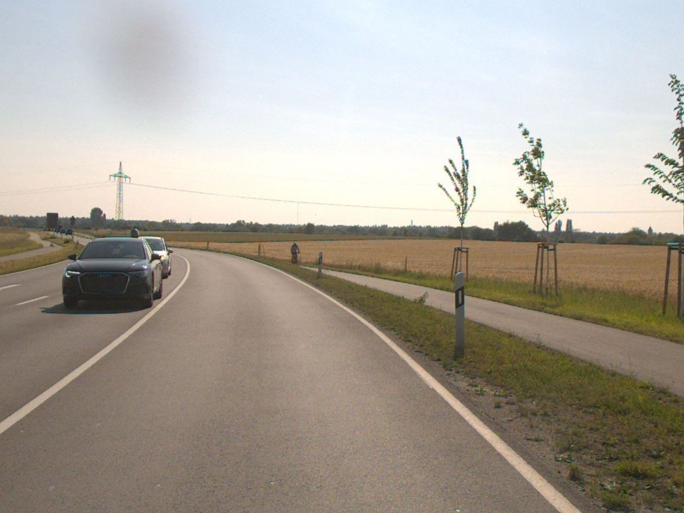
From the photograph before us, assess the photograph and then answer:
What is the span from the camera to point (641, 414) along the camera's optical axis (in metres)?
8.17

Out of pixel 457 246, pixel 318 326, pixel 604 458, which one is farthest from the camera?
pixel 457 246

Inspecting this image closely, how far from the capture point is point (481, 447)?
6.58 meters

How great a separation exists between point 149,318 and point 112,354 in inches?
200

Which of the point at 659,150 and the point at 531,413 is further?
the point at 659,150

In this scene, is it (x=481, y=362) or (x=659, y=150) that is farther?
(x=659, y=150)

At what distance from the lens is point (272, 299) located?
845 inches

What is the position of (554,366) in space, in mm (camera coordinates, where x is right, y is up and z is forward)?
(2550, -1258, 10906)

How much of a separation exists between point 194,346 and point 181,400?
4040 mm

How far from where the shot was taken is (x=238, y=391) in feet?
28.6

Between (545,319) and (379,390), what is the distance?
12.3 meters

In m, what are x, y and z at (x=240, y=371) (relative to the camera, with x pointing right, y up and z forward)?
(-1.15, -1.23, 10.07)

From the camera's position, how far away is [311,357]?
37.4ft

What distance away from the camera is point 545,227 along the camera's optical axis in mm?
31986

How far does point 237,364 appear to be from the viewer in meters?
10.6

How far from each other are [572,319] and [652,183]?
4.05 metres

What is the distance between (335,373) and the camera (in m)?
10.0

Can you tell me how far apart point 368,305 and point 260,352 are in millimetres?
8756

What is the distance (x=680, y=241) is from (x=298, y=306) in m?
9.34

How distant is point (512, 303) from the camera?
26.3 metres

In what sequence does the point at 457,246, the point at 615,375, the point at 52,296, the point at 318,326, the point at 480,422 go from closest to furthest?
the point at 480,422 → the point at 615,375 → the point at 318,326 → the point at 52,296 → the point at 457,246

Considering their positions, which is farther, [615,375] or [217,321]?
[217,321]

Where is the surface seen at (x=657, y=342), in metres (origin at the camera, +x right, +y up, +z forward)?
(5.55, -1.44, 16.01)
